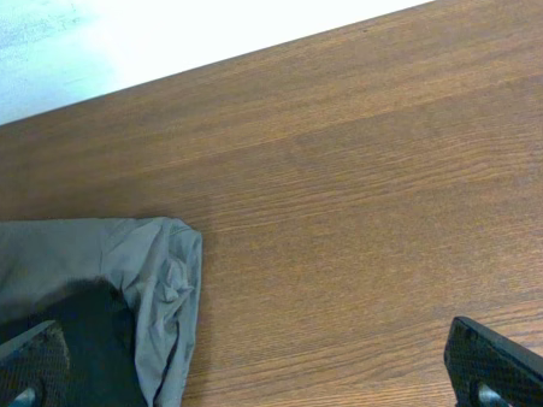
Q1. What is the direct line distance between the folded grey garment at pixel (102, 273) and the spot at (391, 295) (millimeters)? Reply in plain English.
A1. The straight-line distance between the folded grey garment at pixel (102, 273) and the spot at (391, 295) is 295 mm.

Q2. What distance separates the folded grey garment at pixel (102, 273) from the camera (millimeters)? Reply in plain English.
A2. The camera is separated from the folded grey garment at pixel (102, 273) by 406 mm.

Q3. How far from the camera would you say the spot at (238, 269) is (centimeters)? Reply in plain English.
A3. Seen from the camera, the spot at (238, 269) lies at a depth of 42.0 cm.

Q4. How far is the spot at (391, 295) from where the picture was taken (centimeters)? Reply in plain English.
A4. The depth of the spot at (391, 295) is 37.9 cm.

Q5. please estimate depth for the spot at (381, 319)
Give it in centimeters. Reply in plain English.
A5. The spot at (381, 319) sits 37.3 cm from the camera.

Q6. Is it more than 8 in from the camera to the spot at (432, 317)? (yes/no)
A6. Yes

